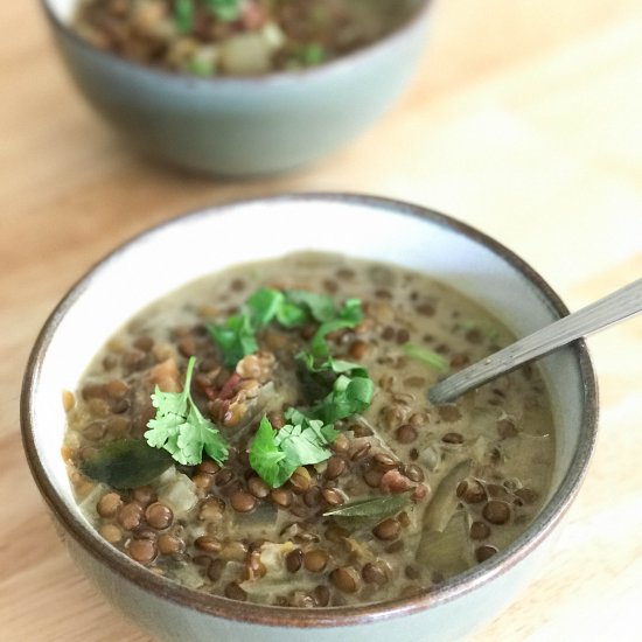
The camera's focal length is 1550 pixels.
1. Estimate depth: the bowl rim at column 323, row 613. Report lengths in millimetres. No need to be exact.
~356mm
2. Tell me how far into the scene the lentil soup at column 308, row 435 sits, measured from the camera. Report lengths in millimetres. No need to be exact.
~413mm
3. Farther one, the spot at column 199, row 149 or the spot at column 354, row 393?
The spot at column 199, row 149
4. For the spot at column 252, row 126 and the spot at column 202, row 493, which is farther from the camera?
The spot at column 252, row 126
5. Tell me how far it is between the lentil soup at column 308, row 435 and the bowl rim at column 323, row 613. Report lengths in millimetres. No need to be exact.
~68mm
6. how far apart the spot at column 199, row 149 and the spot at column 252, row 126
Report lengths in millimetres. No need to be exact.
~25mm
